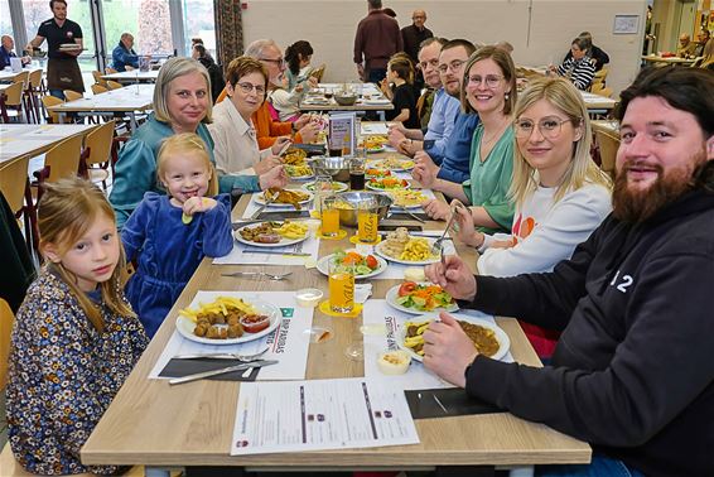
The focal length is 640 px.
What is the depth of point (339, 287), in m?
1.717
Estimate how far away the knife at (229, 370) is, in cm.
142.3
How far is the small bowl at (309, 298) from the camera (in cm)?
179.2
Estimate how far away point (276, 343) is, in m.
1.543
